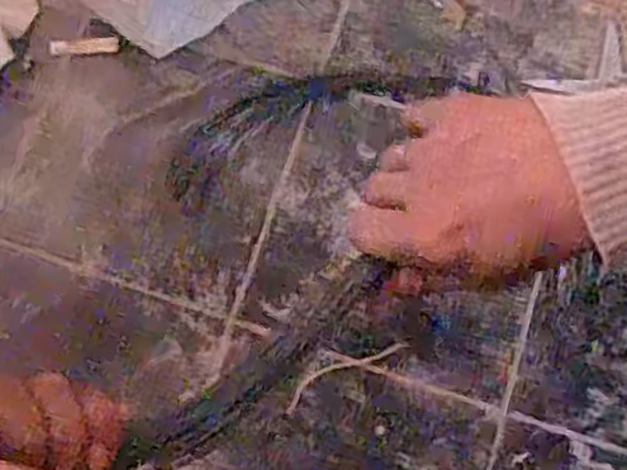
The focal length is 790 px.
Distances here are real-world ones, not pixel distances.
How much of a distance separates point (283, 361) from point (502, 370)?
0.500 feet

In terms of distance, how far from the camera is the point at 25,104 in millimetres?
607

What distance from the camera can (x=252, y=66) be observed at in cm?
61.6

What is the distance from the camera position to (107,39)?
0.617 metres

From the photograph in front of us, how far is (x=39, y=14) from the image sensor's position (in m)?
0.614

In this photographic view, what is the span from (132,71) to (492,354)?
34.7cm

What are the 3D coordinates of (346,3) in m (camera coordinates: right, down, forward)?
(0.026, -0.187, 0.635)

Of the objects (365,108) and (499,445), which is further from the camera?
(365,108)

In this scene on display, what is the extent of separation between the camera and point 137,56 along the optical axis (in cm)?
61.6

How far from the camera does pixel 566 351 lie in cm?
55.7

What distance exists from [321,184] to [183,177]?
0.106 meters

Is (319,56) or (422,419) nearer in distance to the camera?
(422,419)

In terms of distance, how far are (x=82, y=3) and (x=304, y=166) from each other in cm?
22.4

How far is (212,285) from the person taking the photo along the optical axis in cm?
57.1

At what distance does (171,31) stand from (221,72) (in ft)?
0.166

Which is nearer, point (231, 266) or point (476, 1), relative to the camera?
point (231, 266)

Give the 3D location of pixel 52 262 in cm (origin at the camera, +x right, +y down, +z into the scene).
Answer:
(-19.4, 2.1, 57.3)

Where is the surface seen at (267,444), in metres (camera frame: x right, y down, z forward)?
(-0.031, 0.142, 0.533)

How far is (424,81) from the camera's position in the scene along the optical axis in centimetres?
61.9

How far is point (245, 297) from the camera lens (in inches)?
22.32

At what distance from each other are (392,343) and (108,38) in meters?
0.325
